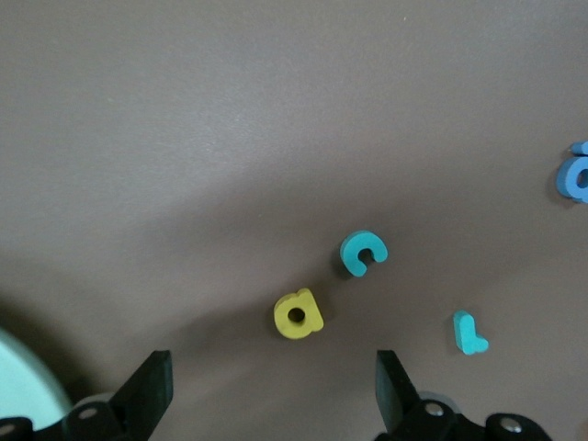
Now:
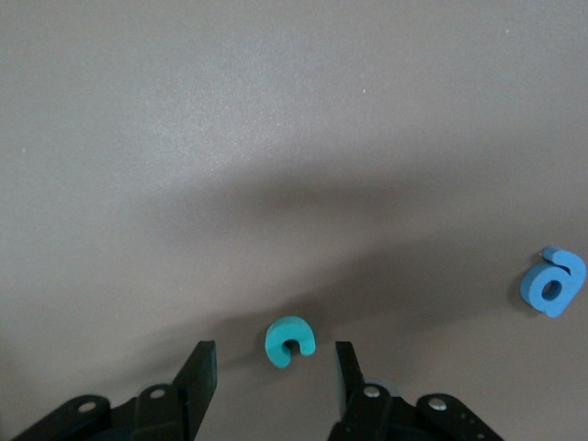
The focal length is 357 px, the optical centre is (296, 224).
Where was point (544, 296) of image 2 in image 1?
[579, 185]
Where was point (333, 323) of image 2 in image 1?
[397, 233]
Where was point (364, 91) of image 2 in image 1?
[404, 19]
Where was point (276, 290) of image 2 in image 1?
[344, 207]
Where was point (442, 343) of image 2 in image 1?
[494, 241]
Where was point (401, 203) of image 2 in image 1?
[446, 116]
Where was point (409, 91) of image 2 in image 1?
[442, 15]
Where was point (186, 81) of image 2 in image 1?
[251, 22]
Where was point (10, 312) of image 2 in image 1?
[103, 255]
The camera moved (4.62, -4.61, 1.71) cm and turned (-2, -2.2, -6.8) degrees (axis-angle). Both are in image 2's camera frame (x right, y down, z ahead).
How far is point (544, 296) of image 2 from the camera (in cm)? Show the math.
Same point in image 1: (579, 185)
Lens distortion: small
Corrected for the turn = (579, 185) rotated by (2, 2.2, 6.8) degrees = (606, 207)
Parallax in y = 207 - 296 = -89 px
Pixels from centre = 207 - 224 = -17 px
Depth = (focal length * move down - pixels from centre * move ahead) / parallax = (357 * (-4.61) - (-17) * 1.71) / (-89) = (-1645.77 - (-29.07)) / (-89) = -1616.7 / (-89) = 18.2 cm
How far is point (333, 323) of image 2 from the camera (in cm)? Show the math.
Same point in image 1: (397, 233)
Lens distortion: small
Corrected for the turn = (397, 233) rotated by (2, 2.2, 6.8) degrees = (411, 233)
Parallax in y = 233 - 323 = -90 px
Pixels from centre = 233 - 224 = 9 px
Depth = (focal length * move down - pixels from centre * move ahead) / parallax = (357 * (-4.61) - 9 * 1.71) / (-90) = (-1645.77 - 15.39) / (-90) = -1661.16 / (-90) = 18.5 cm
